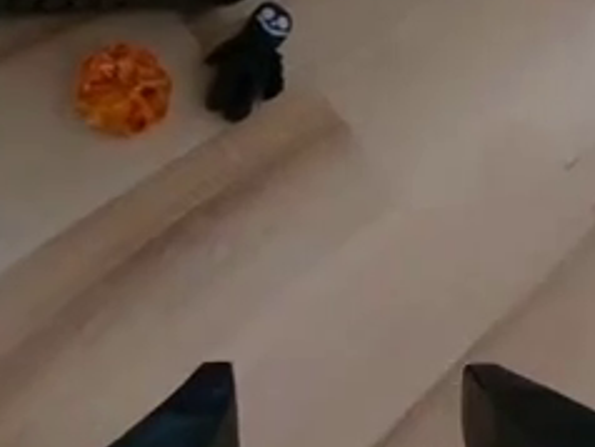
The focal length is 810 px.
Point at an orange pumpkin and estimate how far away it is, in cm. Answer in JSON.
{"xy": [126, 86], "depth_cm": 20.2}
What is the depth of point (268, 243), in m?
0.22
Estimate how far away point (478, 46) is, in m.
0.27
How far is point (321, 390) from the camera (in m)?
0.22
